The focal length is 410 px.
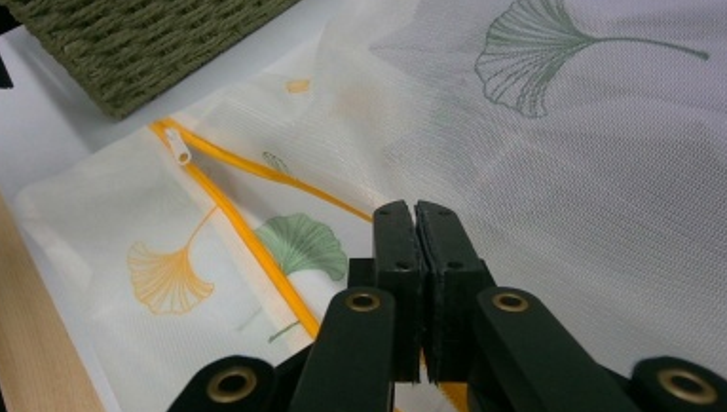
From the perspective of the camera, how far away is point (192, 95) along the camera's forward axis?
28.7 centimetres

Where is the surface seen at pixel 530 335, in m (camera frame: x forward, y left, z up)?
(0.061, -0.025, -0.019)

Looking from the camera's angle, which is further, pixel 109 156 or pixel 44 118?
pixel 44 118

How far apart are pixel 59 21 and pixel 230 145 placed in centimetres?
12.5

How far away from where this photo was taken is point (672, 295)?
14.1 centimetres

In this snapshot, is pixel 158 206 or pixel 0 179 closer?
pixel 158 206

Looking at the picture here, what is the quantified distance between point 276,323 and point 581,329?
11.7 cm

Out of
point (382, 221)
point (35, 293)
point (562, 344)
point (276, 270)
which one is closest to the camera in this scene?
point (562, 344)

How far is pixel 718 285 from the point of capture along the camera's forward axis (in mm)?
137

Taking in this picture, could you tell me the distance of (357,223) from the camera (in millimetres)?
190

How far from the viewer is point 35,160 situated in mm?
285

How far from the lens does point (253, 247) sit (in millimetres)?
194

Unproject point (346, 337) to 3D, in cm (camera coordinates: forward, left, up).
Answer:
(6.2, 0.3, -2.0)

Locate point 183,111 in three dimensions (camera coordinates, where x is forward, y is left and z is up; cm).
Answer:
(27.7, 11.9, 6.3)

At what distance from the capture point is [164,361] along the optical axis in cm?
17.2

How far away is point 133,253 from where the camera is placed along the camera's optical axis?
0.211 m

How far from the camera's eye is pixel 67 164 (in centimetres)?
27.4

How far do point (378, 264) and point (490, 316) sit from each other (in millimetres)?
24

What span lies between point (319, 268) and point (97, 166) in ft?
0.587

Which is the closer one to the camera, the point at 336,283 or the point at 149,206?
the point at 336,283

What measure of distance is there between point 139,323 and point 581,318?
0.603ft

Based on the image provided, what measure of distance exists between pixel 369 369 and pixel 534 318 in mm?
29

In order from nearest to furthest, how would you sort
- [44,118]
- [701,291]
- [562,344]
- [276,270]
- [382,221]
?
[562,344] < [382,221] < [701,291] < [276,270] < [44,118]
